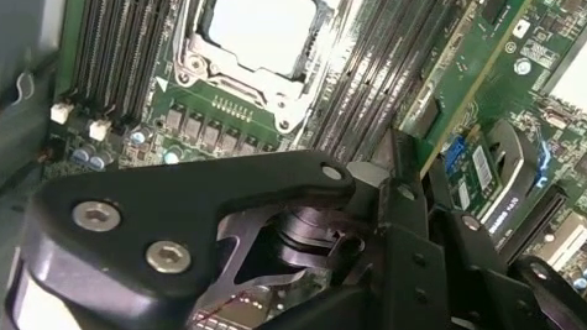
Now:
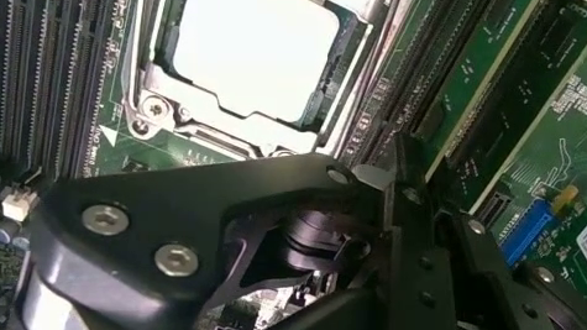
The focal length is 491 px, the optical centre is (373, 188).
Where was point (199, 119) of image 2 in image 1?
[224, 72]
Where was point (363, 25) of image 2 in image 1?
[332, 10]
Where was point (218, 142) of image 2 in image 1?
[236, 89]
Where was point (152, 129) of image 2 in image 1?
[192, 79]
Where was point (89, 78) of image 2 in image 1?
[152, 43]
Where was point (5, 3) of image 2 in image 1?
out of view
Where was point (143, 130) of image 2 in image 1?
[186, 80]
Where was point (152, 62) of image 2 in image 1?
[195, 32]
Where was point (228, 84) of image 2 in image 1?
[244, 46]
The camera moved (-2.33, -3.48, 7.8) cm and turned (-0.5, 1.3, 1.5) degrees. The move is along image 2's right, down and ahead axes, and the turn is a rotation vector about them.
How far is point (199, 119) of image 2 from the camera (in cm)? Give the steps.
In image 1: (224, 72)
Lens distortion: small
Without the rotation = (224, 72) rotated by (0.5, -1.3, -1.5) degrees = (208, 71)
Parallax in y = 71 − 119 = -48 px
Pixels from centre = 71 − 188 = -117 px
Depth = (focal length × move down − pixels from centre × move ahead) / parallax = (491 × (-3.48) − (-117) × 7.8) / (-48) = (-1708.68 − (-912.6)) / (-48) = -796.08 / (-48) = 16.6 cm
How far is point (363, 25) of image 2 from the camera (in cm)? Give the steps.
In image 1: (332, 10)
Lens distortion: small
Without the rotation = (332, 10) rotated by (0.5, -1.3, -1.5) degrees = (316, 6)
Parallax in x = 316 − 363 = -47 px
Pixels from centre = 316 − 373 = -57 px
Depth = (focal length × move right − pixels from centre × move ahead) / parallax = (491 × (-2.33) − (-57) × 7.8) / (-47) = (-1144.03 − (-444.6)) / (-47) = -699.43 / (-47) = 14.9 cm
